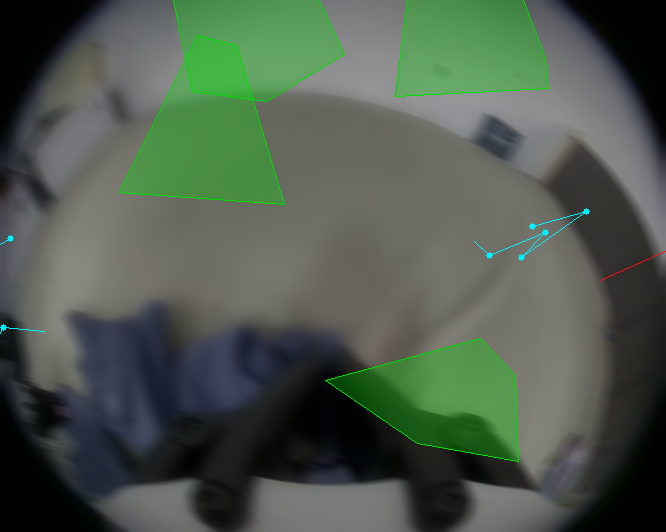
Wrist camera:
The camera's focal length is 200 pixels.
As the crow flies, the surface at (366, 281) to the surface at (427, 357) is 3 inches.
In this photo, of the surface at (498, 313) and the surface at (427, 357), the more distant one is the surface at (498, 313).
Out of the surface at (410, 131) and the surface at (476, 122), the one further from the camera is the surface at (476, 122).
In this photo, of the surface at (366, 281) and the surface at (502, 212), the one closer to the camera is the surface at (366, 281).
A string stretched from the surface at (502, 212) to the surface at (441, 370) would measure 11 inches.
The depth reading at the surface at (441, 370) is 5 inches.
